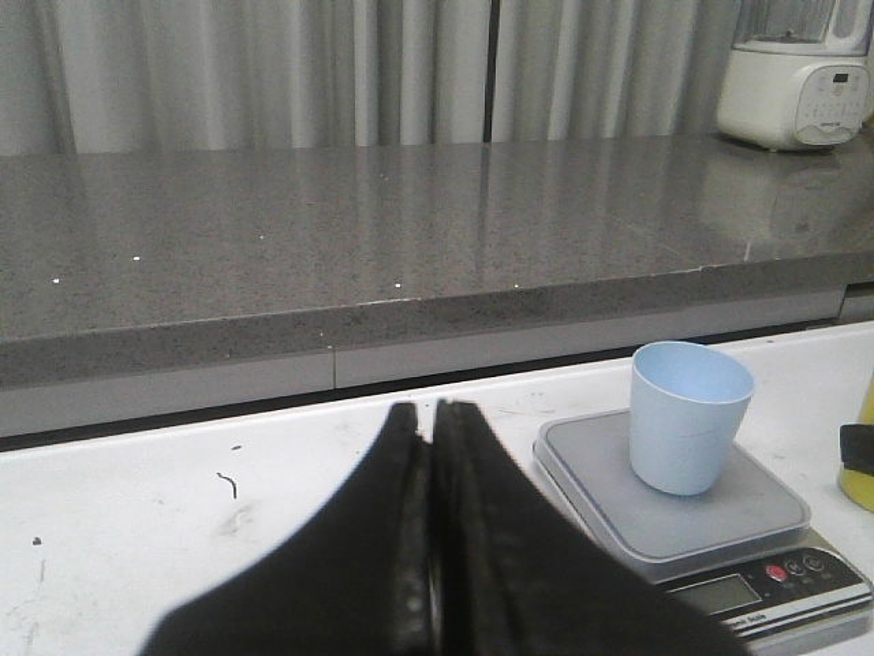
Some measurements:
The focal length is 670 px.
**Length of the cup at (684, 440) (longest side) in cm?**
10.2 cm

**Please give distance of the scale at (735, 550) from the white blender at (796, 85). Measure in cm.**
95.7 cm

